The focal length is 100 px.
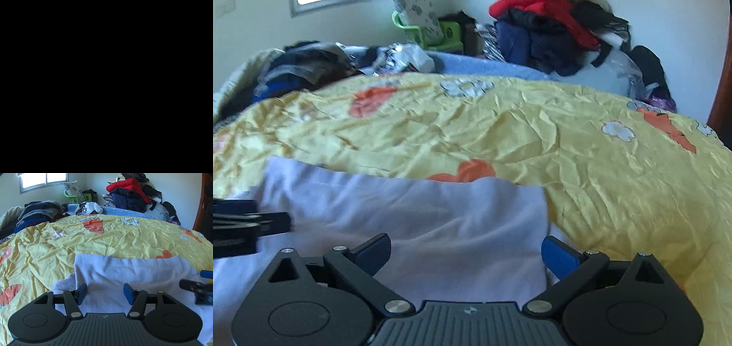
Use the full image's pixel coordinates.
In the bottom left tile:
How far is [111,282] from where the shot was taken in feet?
0.589

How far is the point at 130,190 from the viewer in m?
1.018

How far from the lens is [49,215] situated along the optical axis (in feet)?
1.317

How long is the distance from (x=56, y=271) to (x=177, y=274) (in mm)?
280

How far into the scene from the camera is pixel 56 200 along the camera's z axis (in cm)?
155.9

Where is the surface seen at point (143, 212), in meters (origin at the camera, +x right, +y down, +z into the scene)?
(0.543, -0.710, 1.242)

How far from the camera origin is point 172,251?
272mm

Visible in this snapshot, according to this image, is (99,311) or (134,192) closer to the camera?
(99,311)

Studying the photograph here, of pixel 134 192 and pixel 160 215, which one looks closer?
pixel 134 192

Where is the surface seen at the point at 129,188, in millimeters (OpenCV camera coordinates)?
(317, -954, 1022)

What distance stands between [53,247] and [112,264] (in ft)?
0.584

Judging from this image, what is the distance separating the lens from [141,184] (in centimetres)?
110.6

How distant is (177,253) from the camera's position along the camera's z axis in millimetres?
266

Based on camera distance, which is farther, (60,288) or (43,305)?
(60,288)

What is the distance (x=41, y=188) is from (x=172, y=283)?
216.0 centimetres

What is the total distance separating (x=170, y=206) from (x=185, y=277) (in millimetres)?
1773

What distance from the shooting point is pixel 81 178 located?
68.86 inches

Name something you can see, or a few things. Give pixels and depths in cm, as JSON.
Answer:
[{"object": "yellow carrot-print bedspread", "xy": [106, 236], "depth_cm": 31.2}]
